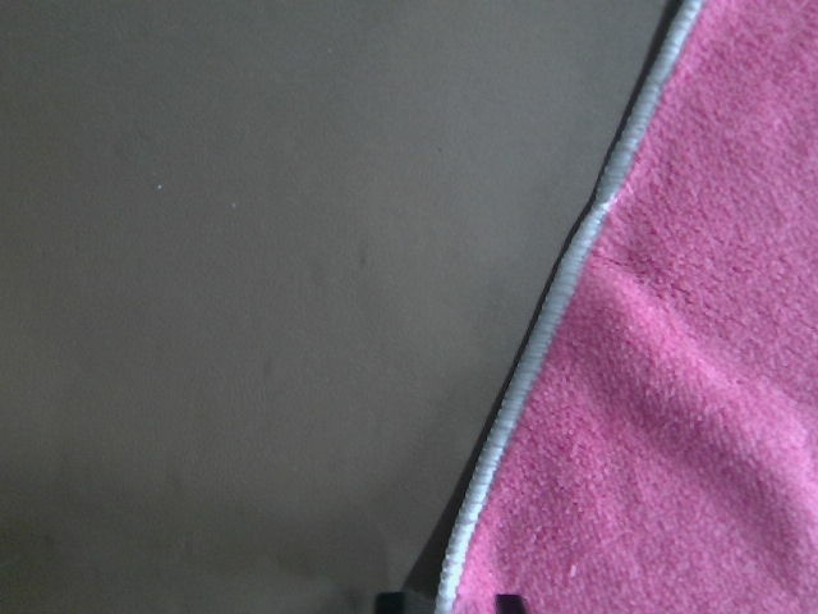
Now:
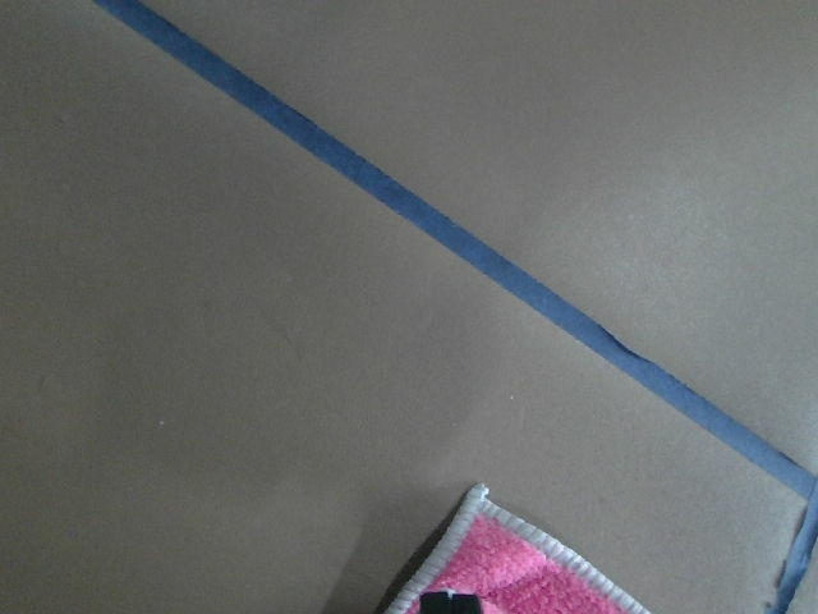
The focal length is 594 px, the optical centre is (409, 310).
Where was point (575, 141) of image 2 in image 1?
out of view
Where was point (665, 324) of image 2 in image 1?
out of view
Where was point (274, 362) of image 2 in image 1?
out of view
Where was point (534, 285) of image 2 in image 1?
out of view
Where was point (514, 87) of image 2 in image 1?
out of view
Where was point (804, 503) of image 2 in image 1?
out of view
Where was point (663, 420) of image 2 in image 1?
out of view
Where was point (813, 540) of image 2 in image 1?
out of view
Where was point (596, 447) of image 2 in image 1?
out of view
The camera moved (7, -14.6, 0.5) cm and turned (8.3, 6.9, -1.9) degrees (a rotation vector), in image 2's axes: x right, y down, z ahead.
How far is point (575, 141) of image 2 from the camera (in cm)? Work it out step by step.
In image 1: out of view, so can't triangulate
Depth by eye: about 24.0 cm
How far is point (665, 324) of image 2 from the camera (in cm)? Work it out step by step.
In image 1: out of view, so can't triangulate
Depth by eye: about 23.4 cm
